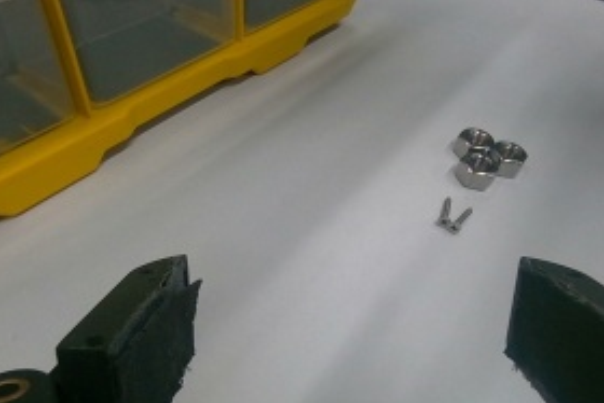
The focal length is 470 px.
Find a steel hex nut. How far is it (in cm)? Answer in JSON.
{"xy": [477, 167], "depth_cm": 27.4}
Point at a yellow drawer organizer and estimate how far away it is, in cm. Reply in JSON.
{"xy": [7, 85], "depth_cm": 21.1}
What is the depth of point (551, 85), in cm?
36.7
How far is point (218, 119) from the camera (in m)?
0.30
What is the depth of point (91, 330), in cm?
6.8
